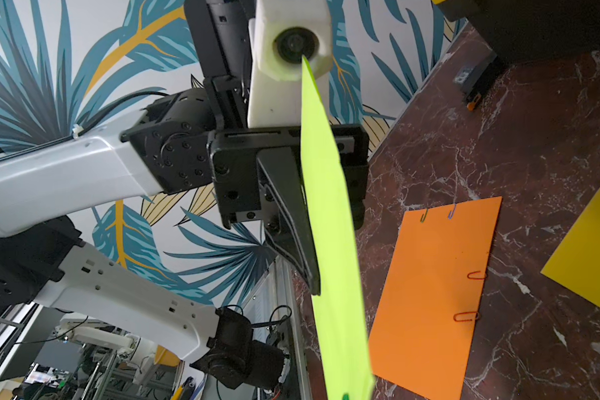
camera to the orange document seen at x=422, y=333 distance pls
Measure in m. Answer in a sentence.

Looking through the camera, the orange document seen at x=422, y=333 is about 0.374 m away.

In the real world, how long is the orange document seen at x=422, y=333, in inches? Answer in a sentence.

At full length, the orange document seen at x=422, y=333 measures close to 8.2 in.

